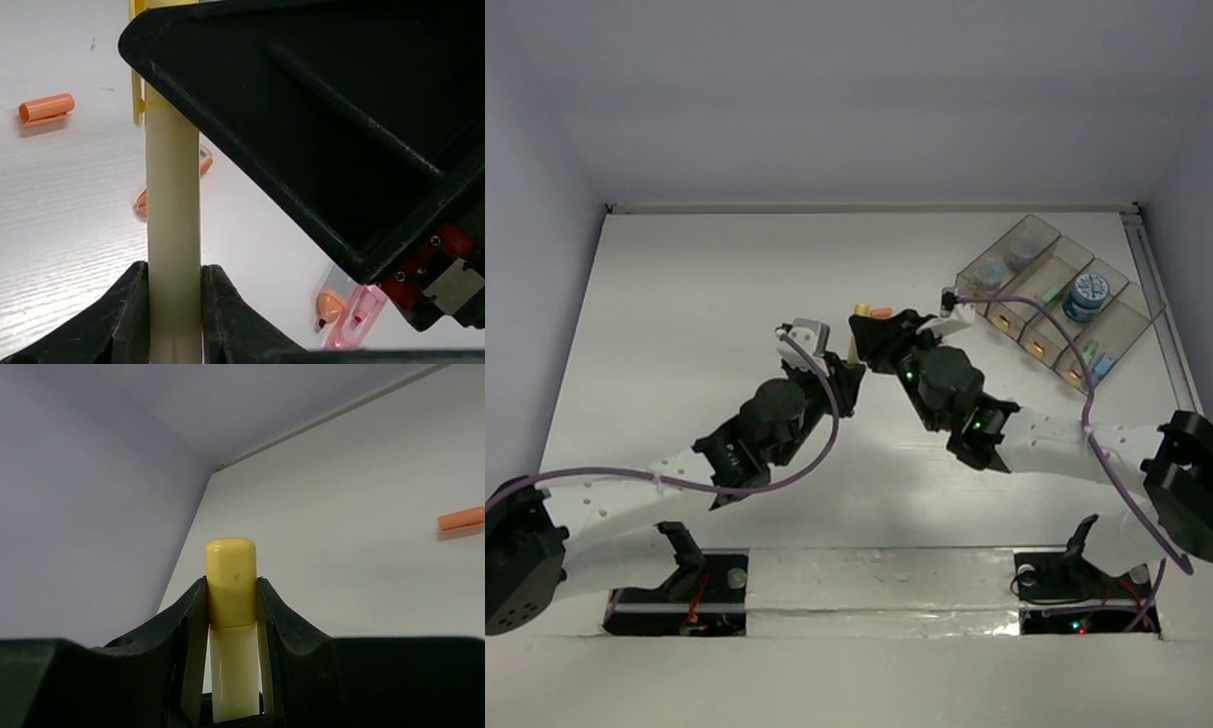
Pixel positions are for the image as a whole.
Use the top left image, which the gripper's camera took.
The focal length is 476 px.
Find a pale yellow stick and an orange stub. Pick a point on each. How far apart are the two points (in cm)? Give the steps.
Pale yellow stick: pixel (171, 190), depth: about 12.1 cm
Orange stub: pixel (45, 107), depth: about 35.7 cm
Difference across the image: about 13.3 cm
Depth difference = 35.7 - 12.1 = 23.6 cm
Straight-line distance = sqrt(difference across the image^2 + depth difference^2) = sqrt(13.3^2 + 23.6^2) = 27.1 cm
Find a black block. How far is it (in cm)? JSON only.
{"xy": [350, 93], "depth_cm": 9.6}
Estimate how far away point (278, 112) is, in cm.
10.0
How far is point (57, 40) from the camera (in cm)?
41.9
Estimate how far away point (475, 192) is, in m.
0.089
